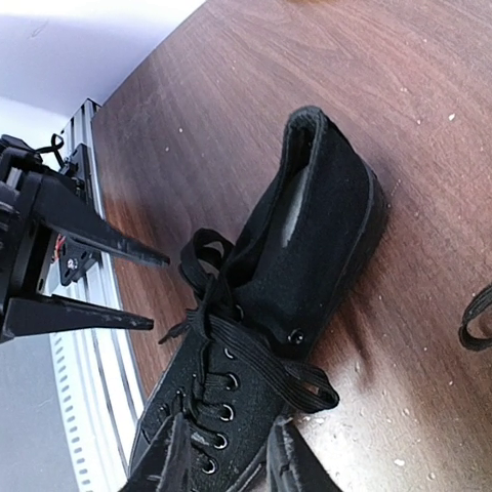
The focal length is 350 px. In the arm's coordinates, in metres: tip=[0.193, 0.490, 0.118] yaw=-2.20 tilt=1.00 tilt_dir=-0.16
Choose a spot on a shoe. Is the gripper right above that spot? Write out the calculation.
Shoe: at (271, 291)
Spot straight below the gripper: (312, 414)
Error right in the picture ≈ -0.005 m
Error up in the picture ≈ 0.054 m
Picture right, in the arm's axes = (cos(yaw), sin(yaw)) = (cos(-2.20), sin(-2.20)) = (-0.589, -0.808)
Picture up, in the arm's axes = (-sin(yaw), cos(yaw)) = (0.808, -0.589)
Move = error right · picture right + error up · picture up = -0.005 · (-0.589, -0.808) + 0.054 · (0.808, -0.589) = (0.047, -0.028) m
Target = tip + move = (0.193, 0.490) + (0.047, -0.028) = (0.240, 0.462) m
Length of the move = √(0.047² + (-0.028)²) = 0.055 m
Lined up (within 0.02 m)? 0.055 ≥ 0.02, so no
